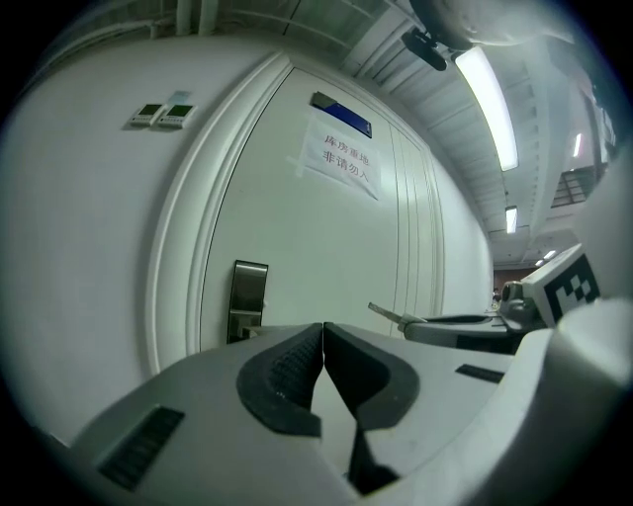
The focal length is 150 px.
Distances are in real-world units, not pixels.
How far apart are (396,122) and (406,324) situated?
1.07 metres

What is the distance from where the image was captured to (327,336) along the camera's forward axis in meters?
0.10

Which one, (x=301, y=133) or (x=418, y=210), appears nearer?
(x=301, y=133)

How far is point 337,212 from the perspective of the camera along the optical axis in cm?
41.2

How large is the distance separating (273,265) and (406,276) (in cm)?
49.4

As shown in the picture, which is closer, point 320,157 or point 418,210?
point 320,157

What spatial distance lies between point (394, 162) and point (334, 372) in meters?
0.78

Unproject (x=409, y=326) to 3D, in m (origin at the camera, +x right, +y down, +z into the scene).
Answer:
(0.097, 0.081, 0.136)

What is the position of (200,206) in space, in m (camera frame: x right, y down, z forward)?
(-0.243, -0.093, 0.251)

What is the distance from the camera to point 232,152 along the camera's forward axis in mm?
292

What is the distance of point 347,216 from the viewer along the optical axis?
0.43 metres

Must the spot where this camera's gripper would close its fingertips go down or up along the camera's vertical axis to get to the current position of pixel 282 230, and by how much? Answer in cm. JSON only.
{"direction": "up", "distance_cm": 10.2}

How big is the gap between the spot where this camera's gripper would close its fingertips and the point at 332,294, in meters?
0.28

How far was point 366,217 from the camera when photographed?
18.12 inches

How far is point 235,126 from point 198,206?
23.8 centimetres

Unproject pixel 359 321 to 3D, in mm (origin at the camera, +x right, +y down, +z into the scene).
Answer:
(118, 207, 407)

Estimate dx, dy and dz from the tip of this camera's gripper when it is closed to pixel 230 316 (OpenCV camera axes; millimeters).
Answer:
(-186, 78, 151)

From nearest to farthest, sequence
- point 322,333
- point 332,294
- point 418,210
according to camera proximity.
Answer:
point 322,333
point 332,294
point 418,210

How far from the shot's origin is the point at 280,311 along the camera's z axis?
0.31 metres

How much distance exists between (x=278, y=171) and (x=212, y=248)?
0.797ft

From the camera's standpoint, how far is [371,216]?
470 millimetres

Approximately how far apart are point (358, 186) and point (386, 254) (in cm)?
24.8

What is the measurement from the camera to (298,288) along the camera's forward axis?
34.0 cm

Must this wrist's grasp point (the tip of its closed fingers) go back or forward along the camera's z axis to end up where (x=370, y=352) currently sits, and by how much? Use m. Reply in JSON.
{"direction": "back", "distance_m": 0.046}

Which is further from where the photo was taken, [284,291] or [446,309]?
[446,309]

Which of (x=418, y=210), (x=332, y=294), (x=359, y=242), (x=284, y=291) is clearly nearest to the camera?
(x=284, y=291)

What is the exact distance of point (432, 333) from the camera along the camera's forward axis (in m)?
0.11
